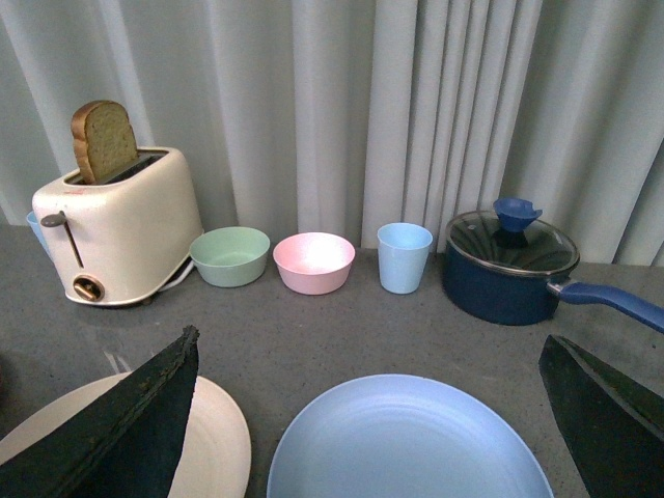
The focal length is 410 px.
If this image were projected onto a see-through screen, is the cream plate at (215, 462) on the left or right for viewers on the projector's side? Format: JSON -> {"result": "left"}
Which vertical rule-of-thirds line is the cream plate at (215, 462) nearer to: left or right? Format: JSON -> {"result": "left"}
